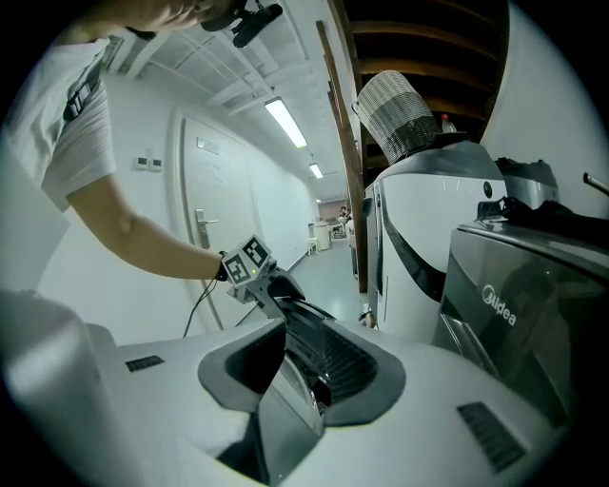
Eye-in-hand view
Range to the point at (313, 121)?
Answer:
1.861 meters
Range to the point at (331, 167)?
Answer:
3.736 meters
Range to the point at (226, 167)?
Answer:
1.301 meters
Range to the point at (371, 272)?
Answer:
0.818 meters
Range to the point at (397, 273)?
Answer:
0.501 meters
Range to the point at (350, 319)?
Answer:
1.176 meters
